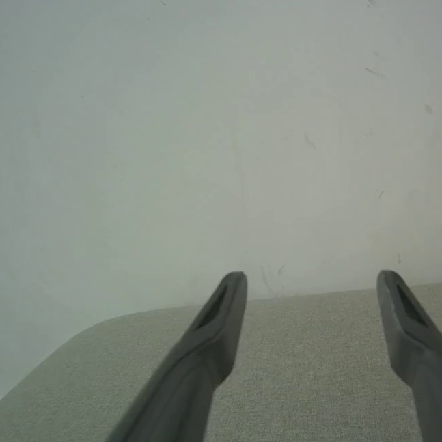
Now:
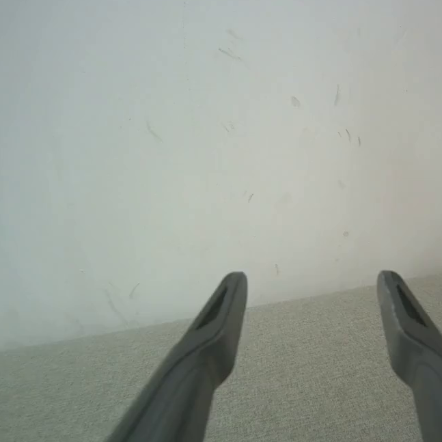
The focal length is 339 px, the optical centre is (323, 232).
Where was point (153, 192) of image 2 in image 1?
[304, 188]
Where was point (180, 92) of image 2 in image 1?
[332, 106]
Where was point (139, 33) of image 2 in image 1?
[303, 60]
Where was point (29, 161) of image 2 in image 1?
[218, 163]
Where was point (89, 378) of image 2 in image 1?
[269, 327]
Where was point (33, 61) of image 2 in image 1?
[226, 87]
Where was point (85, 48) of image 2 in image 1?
[264, 74]
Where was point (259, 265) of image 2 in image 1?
[383, 253]
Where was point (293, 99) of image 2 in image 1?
[425, 107]
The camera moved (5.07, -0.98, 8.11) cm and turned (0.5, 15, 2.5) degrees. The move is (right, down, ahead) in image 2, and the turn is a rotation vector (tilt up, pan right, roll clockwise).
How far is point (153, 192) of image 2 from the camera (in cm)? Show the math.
Match in image 1: (304, 188)
Lens distortion: small
With the camera's turn undone = (304, 188) rotated by (-0.5, -15, -2.5) degrees = (210, 192)
Parallax in x = 210 - 153 = 57 px
Pixels from centre = 210 - 323 = -113 px
Depth = (focal length · move right - pixels from centre · move ahead) / parallax = (339 · 5.07 - (-113) · 8.11) / 57 = (1718.73 - (-916.43)) / 57 = 2635.16 / 57 = 46.2 cm
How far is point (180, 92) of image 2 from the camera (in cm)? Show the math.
Match in image 1: (332, 106)
Lens distortion: small
With the camera's turn undone = (332, 106) rotated by (-0.5, -15, -2.5) degrees = (236, 107)
Parallax in x = 236 - 180 = 56 px
Pixels from centre = 236 - 323 = -87 px
Depth = (focal length · move right - pixels from centre · move ahead) / parallax = (339 · 5.07 - (-87) · 8.11) / 56 = (1718.73 - (-705.57)) / 56 = 2424.3 / 56 = 43.3 cm
